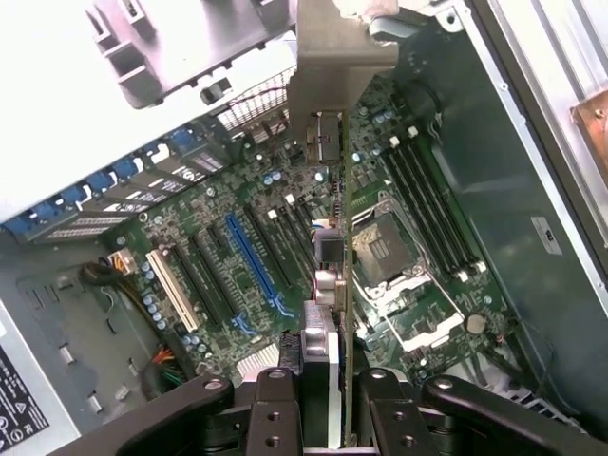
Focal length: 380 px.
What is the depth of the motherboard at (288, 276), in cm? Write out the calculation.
True size ≈ 31.2 cm
Endpoints: (169, 331), (454, 201)
Size in pixels = √((454 - 169)² + (331 - 201)²) = 313 px
Distance = focal length · true size / size in pixels = 380 · 31.2 / 313 = 37.9 cm
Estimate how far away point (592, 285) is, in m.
0.230
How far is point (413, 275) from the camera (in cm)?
37.1
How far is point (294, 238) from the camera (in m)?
0.369
